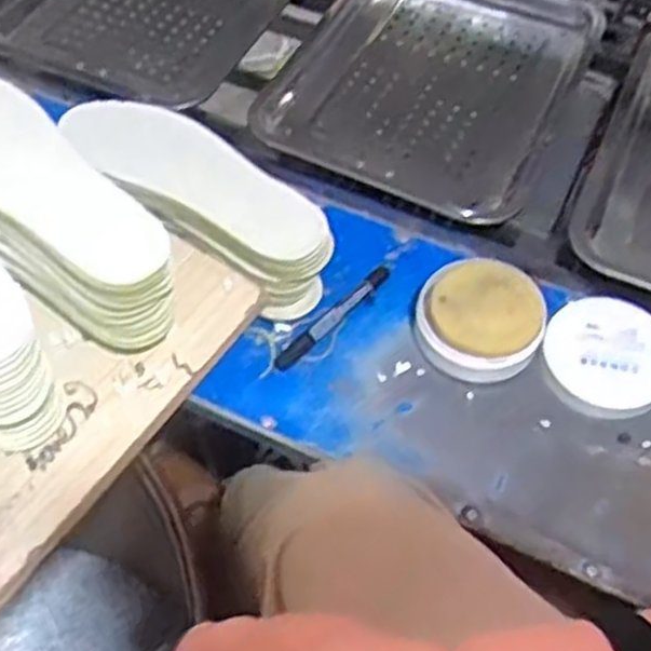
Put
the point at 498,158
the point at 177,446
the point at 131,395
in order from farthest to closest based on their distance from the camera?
the point at 177,446, the point at 498,158, the point at 131,395

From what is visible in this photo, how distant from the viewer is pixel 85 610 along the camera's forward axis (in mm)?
972

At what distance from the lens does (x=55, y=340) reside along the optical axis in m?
0.650

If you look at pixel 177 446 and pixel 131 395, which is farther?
pixel 177 446

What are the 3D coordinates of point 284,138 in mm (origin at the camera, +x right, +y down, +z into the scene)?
(-39, -175, 805)

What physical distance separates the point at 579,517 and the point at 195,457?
59.7cm

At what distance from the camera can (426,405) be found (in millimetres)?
703

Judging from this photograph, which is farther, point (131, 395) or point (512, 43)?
point (512, 43)

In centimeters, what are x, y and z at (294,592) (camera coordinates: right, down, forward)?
(-2.1, 18.3, 58.3)

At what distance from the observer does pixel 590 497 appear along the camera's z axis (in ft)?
2.190

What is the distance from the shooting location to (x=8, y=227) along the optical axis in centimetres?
62.8

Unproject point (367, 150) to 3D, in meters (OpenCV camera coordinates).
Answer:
(0.039, -0.165, 0.811)

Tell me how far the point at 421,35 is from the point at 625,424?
49.1 cm

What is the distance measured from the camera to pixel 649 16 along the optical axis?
0.994m

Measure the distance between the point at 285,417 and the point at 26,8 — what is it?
560 millimetres

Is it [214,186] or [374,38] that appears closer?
[214,186]

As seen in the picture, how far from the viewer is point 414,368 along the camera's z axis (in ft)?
2.370

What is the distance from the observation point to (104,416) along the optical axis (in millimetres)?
622

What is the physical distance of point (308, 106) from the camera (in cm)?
85.1

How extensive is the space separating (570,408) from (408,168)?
0.857 feet

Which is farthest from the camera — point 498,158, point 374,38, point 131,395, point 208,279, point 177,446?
point 177,446

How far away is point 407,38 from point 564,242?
1.023 feet

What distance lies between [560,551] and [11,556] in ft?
1.269
